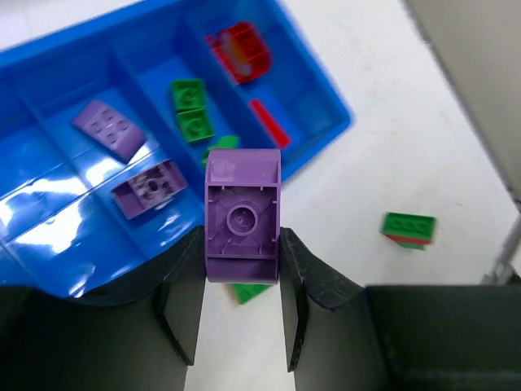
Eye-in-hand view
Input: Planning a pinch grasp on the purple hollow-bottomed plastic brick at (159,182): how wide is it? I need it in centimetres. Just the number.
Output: 3.3
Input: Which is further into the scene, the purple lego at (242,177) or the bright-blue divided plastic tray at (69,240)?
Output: bright-blue divided plastic tray
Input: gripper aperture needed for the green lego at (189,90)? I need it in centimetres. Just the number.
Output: 3.5
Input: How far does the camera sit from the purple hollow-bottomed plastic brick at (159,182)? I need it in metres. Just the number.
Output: 0.291
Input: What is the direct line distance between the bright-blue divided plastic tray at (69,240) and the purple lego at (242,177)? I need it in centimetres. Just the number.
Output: 22.6
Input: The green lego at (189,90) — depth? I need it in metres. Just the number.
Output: 0.338
